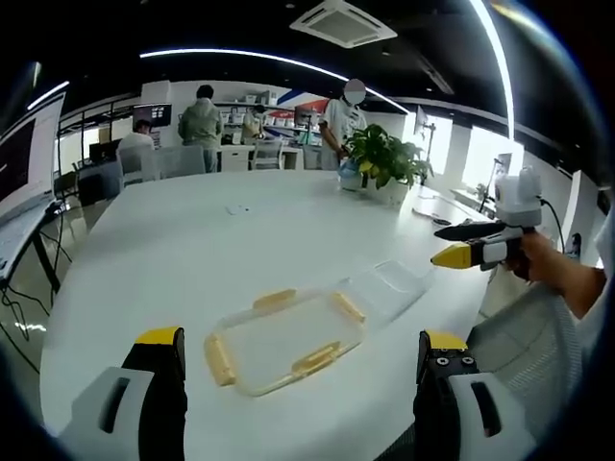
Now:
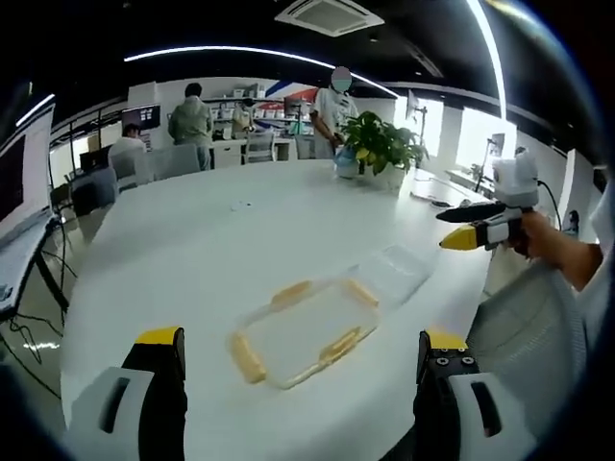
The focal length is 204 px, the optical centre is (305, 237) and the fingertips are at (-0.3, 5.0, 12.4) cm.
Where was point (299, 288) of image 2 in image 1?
[282, 296]
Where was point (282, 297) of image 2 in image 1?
[264, 303]
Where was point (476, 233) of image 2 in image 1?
[470, 251]
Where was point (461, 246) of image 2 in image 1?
[455, 264]
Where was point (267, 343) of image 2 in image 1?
[242, 348]
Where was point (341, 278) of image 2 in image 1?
[329, 289]
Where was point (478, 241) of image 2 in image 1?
[472, 260]
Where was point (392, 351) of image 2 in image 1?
[374, 369]
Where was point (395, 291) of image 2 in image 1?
[385, 308]
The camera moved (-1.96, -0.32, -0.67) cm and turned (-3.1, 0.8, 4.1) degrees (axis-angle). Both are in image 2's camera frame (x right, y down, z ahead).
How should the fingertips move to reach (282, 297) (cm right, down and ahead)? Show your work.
Match in image 1: (264, 303)
Lens distortion: small
With the camera's turn undone = (264, 303) rotated by (3.1, -0.8, -4.1) degrees = (266, 294)
Shift in x = 266 − 282 = -16 px
Pixels from centre = 266 − 305 = -39 px
Depth = (focal length × move right − pixels from centre × move ahead) / shift = (204 × (-1.96) − (-39) × (-0.67)) / (-16) = (-399.84 − 26.13) / (-16) = -425.97 / (-16) = 26.6 cm
Right of the camera ≈ -3.2 cm
Down from the camera ≈ 8.1 cm
From the fingertips = (right, down, depth) − fingertips = (-3.2, 8.1, 26.6) − (-0.3, 5.0, 12.4) = (-2.9, 3.1, 14.2) cm
Between the fingers? no
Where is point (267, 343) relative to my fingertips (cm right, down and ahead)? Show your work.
Match in image 1: (242, 348)
Lens distortion: too large to triangulate
Depth ≈ 21.5 cm
Right of the camera ≈ -4.5 cm
Down from the camera ≈ 12.6 cm
From the fingertips = (right, down, depth) − fingertips = (-4.5, 12.6, 21.5) − (-0.3, 5.0, 12.4) = (-4.2, 7.6, 9.1) cm
Between the fingers? no
